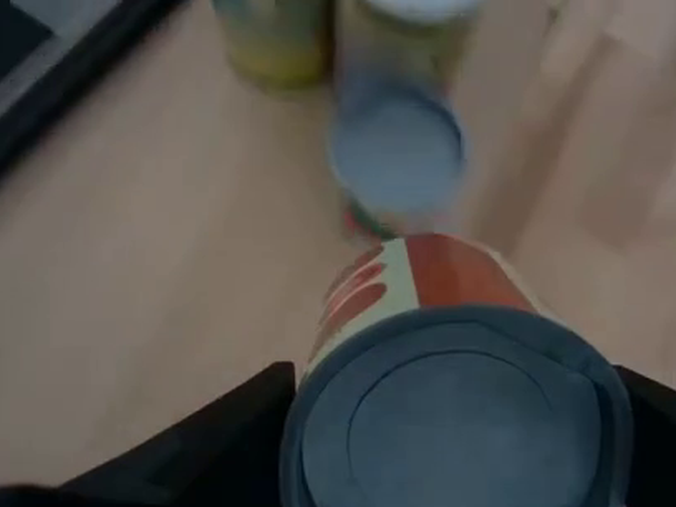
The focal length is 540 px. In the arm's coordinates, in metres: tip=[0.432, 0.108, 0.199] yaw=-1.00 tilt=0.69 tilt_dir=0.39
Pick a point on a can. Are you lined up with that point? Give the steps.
Can: pixel (448, 421)
Spot straight below the gripper: (460, 396)
Error right in the picture ≈ -0.006 m
Error up in the picture ≈ -0.007 m
Picture right, in the arm's axes = (cos(yaw), sin(yaw)) = (cos(-1.00), sin(-1.00)) = (0.540, -0.841)
Picture up, in the arm's axes = (-sin(yaw), cos(yaw)) = (0.841, 0.540)
Move = error right * picture right + error up * picture up = -0.006 * (0.540, -0.841) + (-0.007) * (0.841, 0.540) = (-0.009, 0.001) m
Target = tip + move = (0.432, 0.108) + (-0.009, 0.001) = (0.423, 0.109) m
Length of the move = sqrt((-0.009)^2 + 0.001^2) = 0.009 m
Lined up (within 0.02 m)? 0.009 < 0.02, so yes
